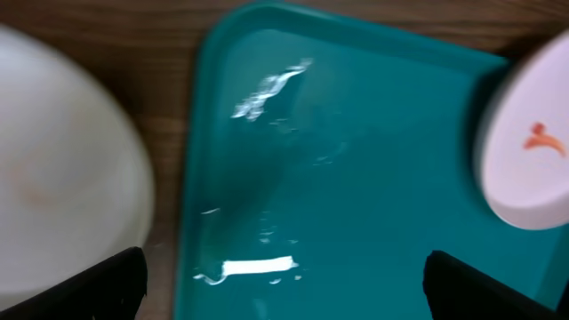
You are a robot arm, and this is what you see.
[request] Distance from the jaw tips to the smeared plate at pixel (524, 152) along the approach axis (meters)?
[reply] Looks like 0.182 meters.
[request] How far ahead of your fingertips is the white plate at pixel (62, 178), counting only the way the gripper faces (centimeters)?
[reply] Around 9.2 centimeters to go.
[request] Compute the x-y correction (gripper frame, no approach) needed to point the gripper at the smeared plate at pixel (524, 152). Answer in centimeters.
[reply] It's 23.2 centimeters to the right and 4.2 centimeters down in the gripper's frame.
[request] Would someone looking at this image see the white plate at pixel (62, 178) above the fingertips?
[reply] Yes.
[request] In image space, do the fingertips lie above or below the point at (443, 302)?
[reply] The fingertips appear above the point at (443, 302) in the shot.
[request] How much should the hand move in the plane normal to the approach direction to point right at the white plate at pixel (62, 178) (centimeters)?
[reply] The sideways and vertical offset from the gripper's axis to the white plate at pixel (62, 178) is 14.6 centimeters to the left and 2.1 centimeters down.
